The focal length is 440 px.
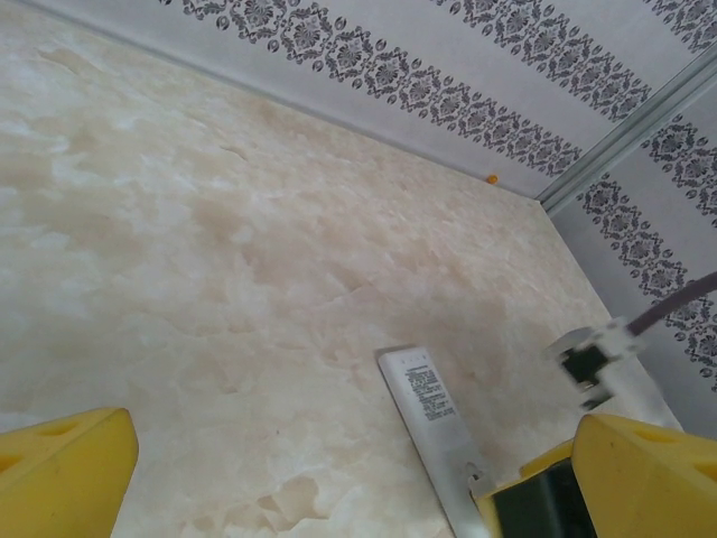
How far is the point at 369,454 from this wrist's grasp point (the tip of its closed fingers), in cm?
23.1

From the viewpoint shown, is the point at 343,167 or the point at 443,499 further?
the point at 343,167

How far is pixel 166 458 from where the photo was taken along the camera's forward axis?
0.774 ft

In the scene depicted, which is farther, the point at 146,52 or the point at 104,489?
the point at 146,52

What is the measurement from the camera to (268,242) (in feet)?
1.229

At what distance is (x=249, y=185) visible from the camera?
1.328ft

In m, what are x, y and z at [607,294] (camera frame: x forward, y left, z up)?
(0.757, -0.444, -0.037)

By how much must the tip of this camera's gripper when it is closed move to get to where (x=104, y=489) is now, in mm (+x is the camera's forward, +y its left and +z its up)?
(-10, 48, -8)

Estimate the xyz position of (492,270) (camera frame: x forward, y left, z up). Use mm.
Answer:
(560, -179, 3)

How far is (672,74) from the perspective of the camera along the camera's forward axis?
69.1 centimetres

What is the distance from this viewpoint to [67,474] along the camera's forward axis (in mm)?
73

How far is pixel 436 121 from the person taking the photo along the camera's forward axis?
0.658m

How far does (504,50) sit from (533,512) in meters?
0.569

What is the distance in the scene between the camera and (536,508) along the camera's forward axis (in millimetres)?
224

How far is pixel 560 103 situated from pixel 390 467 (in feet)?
2.067

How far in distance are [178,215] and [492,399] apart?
0.319 m

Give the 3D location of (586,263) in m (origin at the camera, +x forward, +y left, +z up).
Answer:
(0.799, -0.429, 0.016)

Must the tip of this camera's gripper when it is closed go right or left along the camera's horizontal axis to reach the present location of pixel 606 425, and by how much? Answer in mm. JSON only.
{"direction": "right", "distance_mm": 49}

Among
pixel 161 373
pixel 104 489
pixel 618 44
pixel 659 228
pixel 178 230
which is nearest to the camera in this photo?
pixel 104 489

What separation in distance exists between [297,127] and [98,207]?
0.869 feet

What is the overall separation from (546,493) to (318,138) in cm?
42.6

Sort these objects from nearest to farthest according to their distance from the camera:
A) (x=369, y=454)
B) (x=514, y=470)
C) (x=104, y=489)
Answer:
1. (x=104, y=489)
2. (x=369, y=454)
3. (x=514, y=470)

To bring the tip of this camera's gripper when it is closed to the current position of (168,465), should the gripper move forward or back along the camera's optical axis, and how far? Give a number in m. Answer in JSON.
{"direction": "forward", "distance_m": 0.141}

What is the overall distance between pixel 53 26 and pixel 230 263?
278 mm

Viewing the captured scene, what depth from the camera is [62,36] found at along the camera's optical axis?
1.269 feet

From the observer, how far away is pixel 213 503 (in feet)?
0.773

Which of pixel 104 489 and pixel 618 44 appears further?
pixel 618 44
